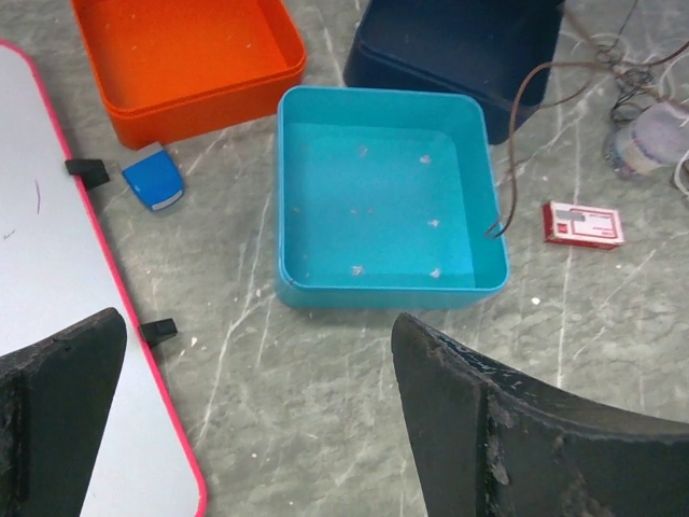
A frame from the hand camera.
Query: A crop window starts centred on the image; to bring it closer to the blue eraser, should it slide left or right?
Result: Left
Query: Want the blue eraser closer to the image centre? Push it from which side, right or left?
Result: Left
